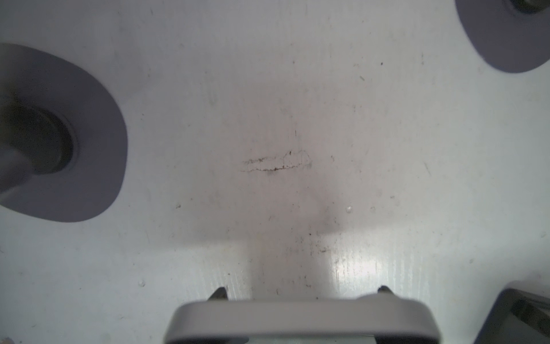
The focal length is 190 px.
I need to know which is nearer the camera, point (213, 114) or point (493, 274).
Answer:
Point (213, 114)
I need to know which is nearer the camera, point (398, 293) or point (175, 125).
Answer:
Point (175, 125)
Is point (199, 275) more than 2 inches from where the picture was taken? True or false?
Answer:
True
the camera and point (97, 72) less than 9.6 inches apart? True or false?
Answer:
True
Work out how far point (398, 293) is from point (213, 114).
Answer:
About 6.5 inches
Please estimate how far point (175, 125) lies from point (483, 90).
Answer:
About 7.2 inches
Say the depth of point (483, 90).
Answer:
About 4.6 inches
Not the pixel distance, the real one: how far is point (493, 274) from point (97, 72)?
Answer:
About 10.9 inches
